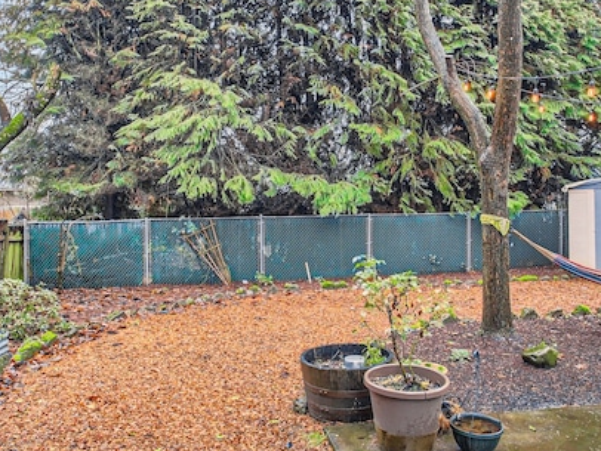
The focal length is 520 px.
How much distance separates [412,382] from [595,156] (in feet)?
30.7

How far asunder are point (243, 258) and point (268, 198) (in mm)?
1314

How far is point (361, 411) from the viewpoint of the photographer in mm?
3092

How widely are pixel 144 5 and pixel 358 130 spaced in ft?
13.6

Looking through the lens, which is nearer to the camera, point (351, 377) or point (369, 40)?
point (351, 377)

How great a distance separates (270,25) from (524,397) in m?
7.50

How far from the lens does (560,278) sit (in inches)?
333

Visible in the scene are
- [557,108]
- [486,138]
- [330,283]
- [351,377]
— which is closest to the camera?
[351,377]

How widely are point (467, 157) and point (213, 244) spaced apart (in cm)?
459

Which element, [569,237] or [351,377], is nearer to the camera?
[351,377]

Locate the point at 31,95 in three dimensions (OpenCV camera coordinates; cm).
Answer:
(-452, -220, 858)

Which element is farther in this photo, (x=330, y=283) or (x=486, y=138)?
(x=330, y=283)

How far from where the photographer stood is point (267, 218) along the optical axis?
8213mm

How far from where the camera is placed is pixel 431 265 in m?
9.00

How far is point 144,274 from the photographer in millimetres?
7791

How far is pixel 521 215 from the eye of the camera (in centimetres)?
943

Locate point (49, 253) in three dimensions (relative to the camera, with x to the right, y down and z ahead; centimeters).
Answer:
(-358, 39, 742)

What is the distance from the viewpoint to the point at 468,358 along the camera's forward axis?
4088 mm

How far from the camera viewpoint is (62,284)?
7.46 m

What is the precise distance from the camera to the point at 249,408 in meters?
3.35

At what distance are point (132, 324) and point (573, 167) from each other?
8478 mm

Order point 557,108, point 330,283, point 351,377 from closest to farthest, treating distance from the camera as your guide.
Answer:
point 351,377
point 330,283
point 557,108

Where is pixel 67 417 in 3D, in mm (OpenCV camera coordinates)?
(-1415, 1160, 3222)
